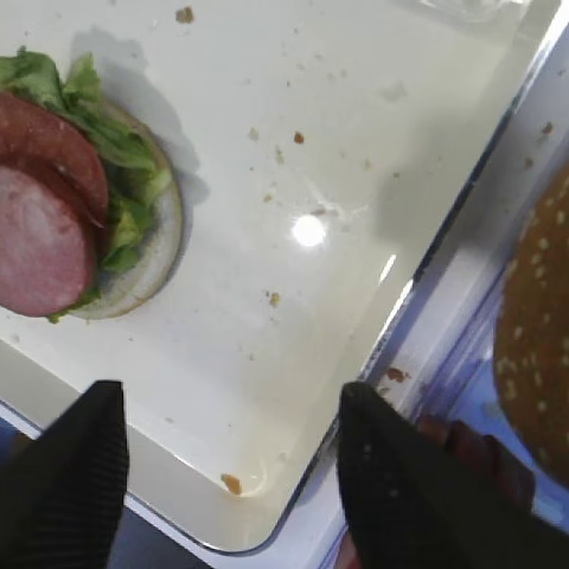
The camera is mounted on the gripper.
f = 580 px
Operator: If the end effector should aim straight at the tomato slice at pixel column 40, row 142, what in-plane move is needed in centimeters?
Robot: left: 6.5; up: 4.0
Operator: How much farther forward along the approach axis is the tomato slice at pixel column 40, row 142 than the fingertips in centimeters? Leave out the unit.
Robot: 10.4
